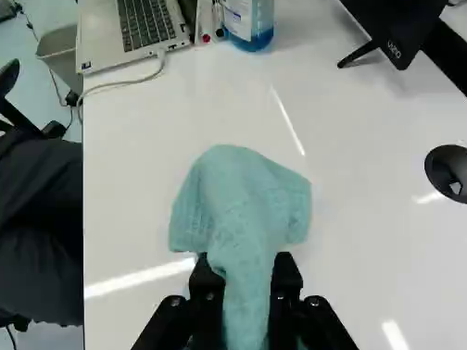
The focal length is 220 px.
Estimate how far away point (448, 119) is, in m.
0.321
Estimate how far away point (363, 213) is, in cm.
27.6
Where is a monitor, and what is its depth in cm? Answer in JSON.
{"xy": [397, 9], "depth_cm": 28.5}
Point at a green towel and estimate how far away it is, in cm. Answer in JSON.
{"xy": [265, 196], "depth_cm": 14.3}
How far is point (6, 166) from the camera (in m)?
0.534
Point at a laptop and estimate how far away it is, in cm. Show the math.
Position in the image: (132, 18)
Edge pixels: (78, 34), (179, 5)
Size in the image = sqrt((179 - 78)^2 + (34 - 5)^2) = 105 px
Physical size ≈ 22.1 cm
Distance from the camera = focal length * physical size / size in the image = 220 * 22.1 / 105 = 46.3 cm
